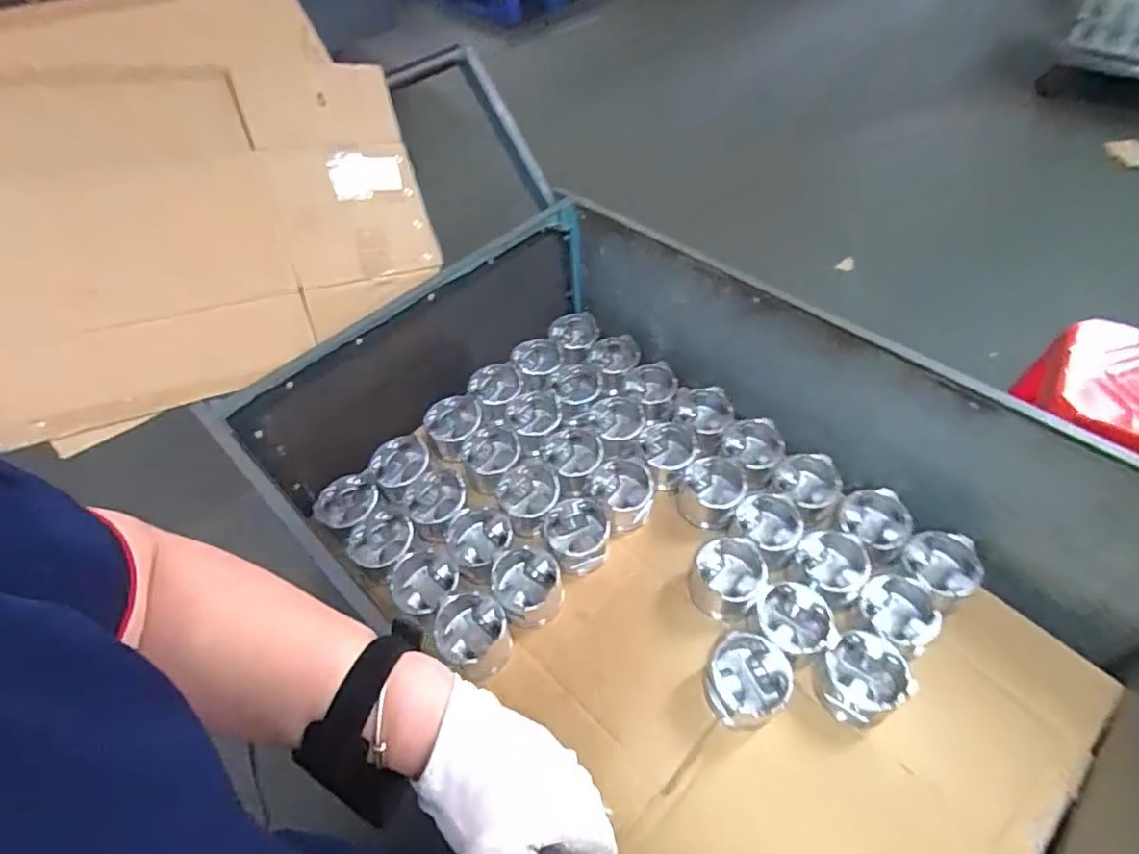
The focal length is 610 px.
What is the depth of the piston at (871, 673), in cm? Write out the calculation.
Edges: (828, 710), (897, 648)
True span ≈ 12.6 cm
Apparent span = √((897 − 828)² + (710 − 648)²) = 93 px
Depth = focal length × true span / apparent span = 610 × 12.6 / 93 = 82.6 cm
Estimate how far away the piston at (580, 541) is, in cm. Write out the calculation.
Edges: (575, 497), (575, 575)
True span ≈ 12.5 cm
Apparent span = 575 − 497 = 78 px
Depth = focal length × true span / apparent span = 610 × 12.5 / 78 = 97.8 cm
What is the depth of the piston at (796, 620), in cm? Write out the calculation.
Edges: (770, 587), (829, 647)
True span ≈ 11.9 cm
Apparent span = √((829 − 770)² + (647 − 587)²) = 84 px
Depth = focal length × true span / apparent span = 610 × 11.9 / 84 = 86.4 cm
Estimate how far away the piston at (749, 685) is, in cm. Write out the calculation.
Edges: (744, 631), (744, 729)
True span ≈ 13.2 cm
Apparent span = 729 − 631 = 98 px
Depth = focal length × true span / apparent span = 610 × 13.2 / 98 = 82.2 cm
